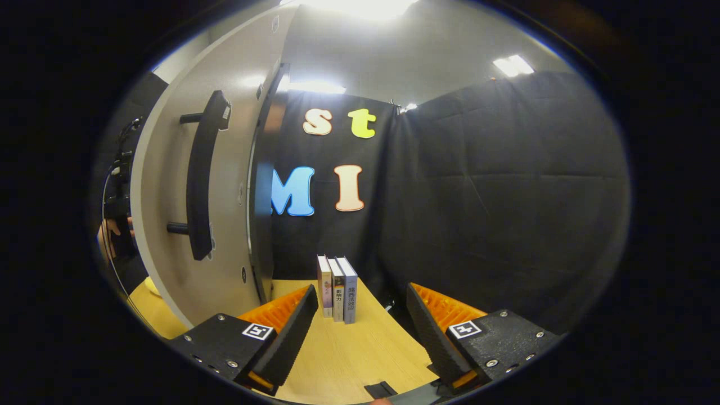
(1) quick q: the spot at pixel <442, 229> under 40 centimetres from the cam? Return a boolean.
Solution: False
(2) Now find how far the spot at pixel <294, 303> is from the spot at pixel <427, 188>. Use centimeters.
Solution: 86.4 centimetres
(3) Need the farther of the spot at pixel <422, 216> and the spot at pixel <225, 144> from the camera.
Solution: The spot at pixel <422, 216>
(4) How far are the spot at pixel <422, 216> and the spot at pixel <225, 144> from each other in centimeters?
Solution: 85.9 centimetres
